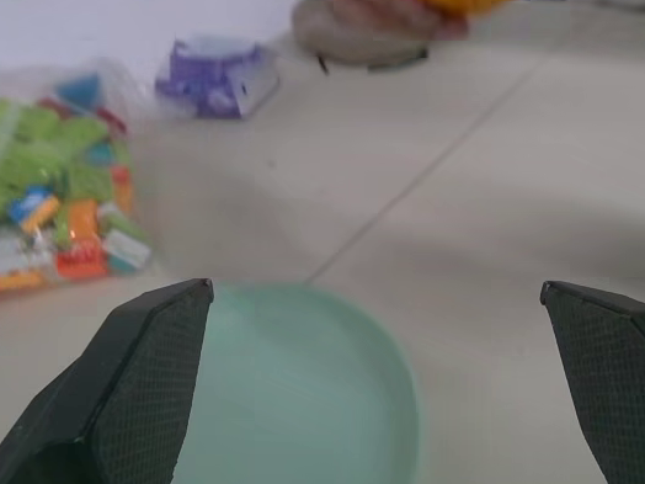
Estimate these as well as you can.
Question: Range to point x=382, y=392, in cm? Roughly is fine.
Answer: 26 centimetres.

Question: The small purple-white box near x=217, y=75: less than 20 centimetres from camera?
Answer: Nope

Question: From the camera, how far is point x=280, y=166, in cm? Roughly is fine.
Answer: 47 centimetres from the camera.

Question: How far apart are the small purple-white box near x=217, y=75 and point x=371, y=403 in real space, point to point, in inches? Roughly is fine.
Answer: It comes to 17 inches.

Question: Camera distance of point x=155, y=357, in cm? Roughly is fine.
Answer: Around 7 centimetres.

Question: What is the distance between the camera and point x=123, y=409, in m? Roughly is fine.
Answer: It's roughly 0.06 metres from the lens.

